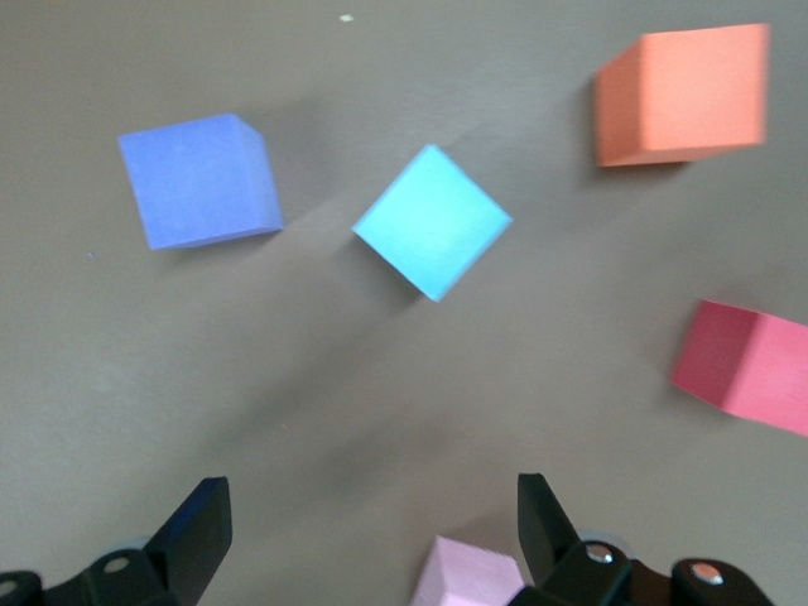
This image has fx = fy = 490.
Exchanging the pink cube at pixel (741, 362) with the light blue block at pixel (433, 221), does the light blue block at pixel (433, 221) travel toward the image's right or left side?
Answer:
right
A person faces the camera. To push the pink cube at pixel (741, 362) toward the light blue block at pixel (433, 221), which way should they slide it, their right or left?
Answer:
right
